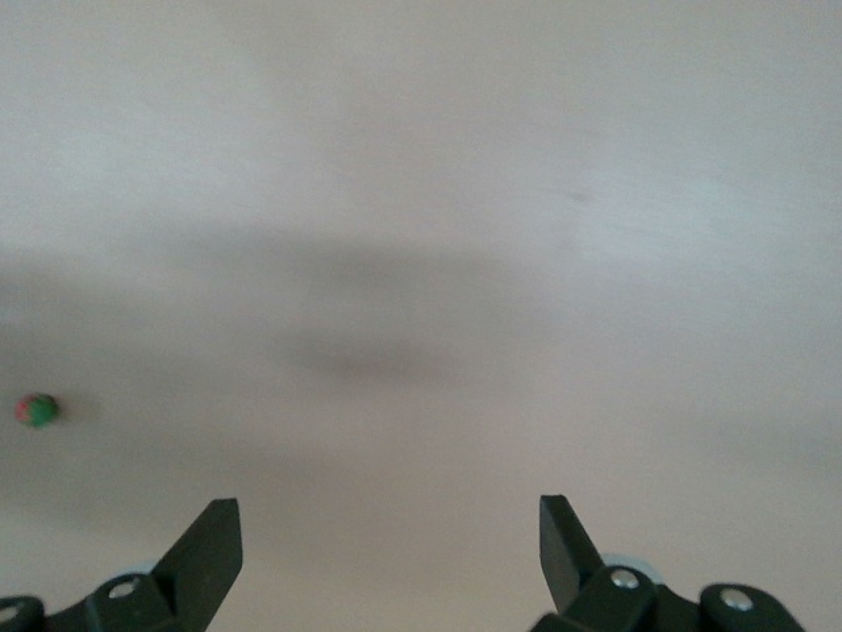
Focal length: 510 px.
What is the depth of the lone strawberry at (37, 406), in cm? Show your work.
True size: about 3.2 cm
Edges: (37, 394), (37, 427)
Size in pixels = 427 - 394 = 33 px
Distance = focal length * true size / size in pixels = 510 * 3.2 / 33 = 49.5 cm
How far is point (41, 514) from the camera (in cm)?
52.3
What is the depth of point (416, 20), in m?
0.387
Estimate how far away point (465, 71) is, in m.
0.389
